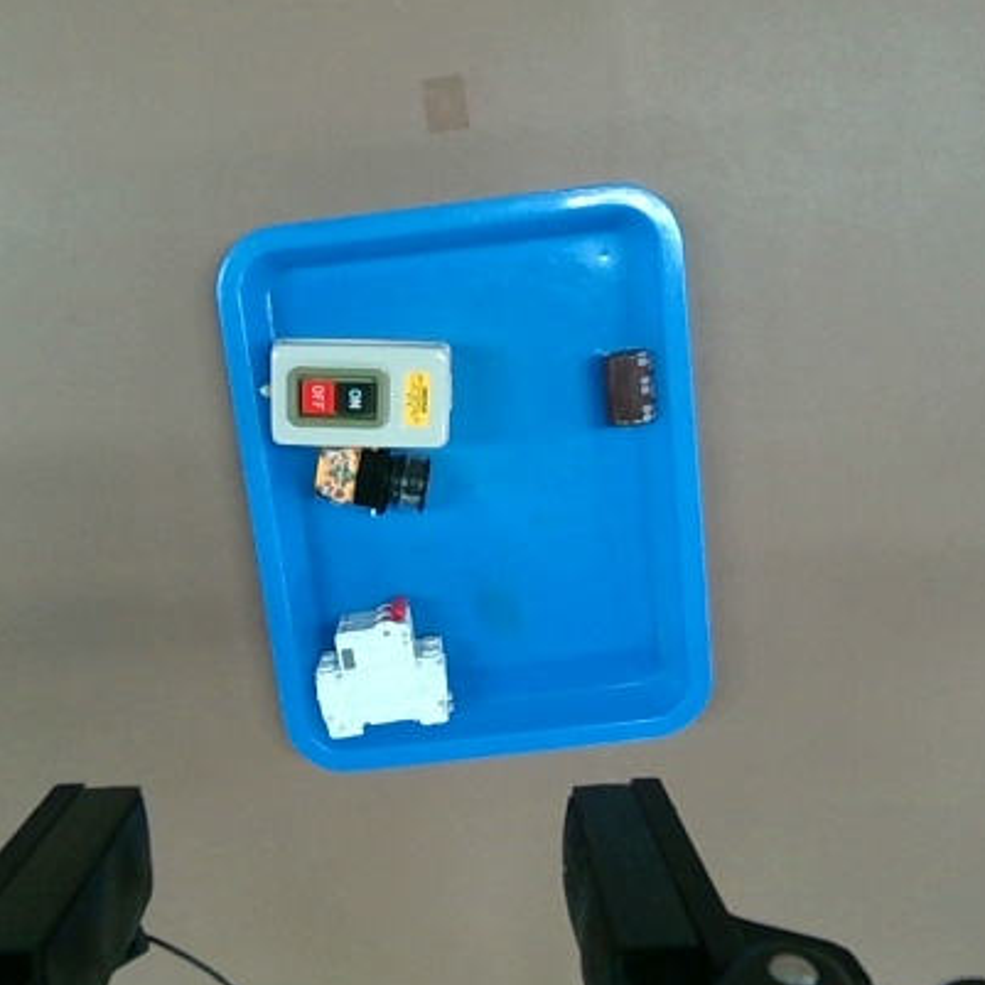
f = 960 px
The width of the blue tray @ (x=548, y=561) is 26 cm.
